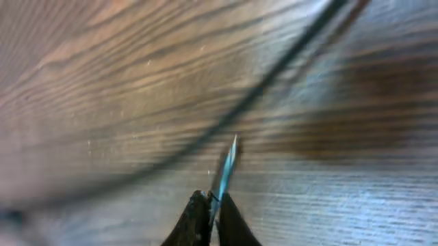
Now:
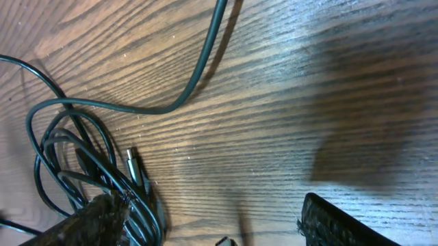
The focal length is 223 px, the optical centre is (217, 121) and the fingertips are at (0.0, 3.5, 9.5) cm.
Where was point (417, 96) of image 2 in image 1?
out of view
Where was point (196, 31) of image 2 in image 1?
[226, 44]
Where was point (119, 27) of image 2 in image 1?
[145, 35]
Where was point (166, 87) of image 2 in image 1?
[190, 99]
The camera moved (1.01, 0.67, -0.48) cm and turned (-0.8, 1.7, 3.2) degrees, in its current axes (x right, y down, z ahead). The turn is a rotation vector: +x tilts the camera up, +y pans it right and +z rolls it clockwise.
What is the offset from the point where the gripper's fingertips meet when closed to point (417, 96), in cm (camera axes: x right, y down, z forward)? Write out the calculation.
In image 1: out of view, so can't triangulate
Depth ≈ 7.9 cm
Right of the camera = (x − centre x) × depth ÷ focal length = (417 − 217) × 7.9 ÷ 223 = 7.1 cm
Down from the camera = (y − centre y) × depth ÷ focal length = (96 − 121) × 7.9 ÷ 223 = -0.9 cm
From the fingertips = (right, down, depth) − fingertips = (7.1, -0.9, 7.9) − (0.0, 3.5, 9.5) = (7.1, -4.4, -1.6) cm
Between the fingers? no
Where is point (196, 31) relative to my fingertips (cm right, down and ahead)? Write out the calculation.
In image 1: (226, 44)
Lens distortion: small
Corrected for the turn = (226, 44) rotated by (0.8, -1.7, -3.2) degrees = (215, 40)
Disparity in x = 215 − 196 = 19 px
Pixels from centre = 215 − 217 = -2 px
Depth = (focal length × move right − pixels from centre × move ahead) ÷ disparity = (223 × 1.01 − (-2) × (-0.48)) ÷ 19 = (225.23 − 0.96) ÷ 19 = 224.27 ÷ 19 = 11.8 cm
Right of the camera = (x − centre x) × depth ÷ focal length = (196 − 217) × 11.8 ÷ 223 = -1.1 cm
Down from the camera = (y − centre y) × depth ÷ focal length = (31 − 121) × 11.8 ÷ 223 = -4.8 cm
From the fingertips = (right, down, depth) − fingertips = (-1.1, -4.8, 11.8) − (0.0, 3.5, 9.5) = (-1.1, -8.3, 2.3) cm
Between the fingers? no
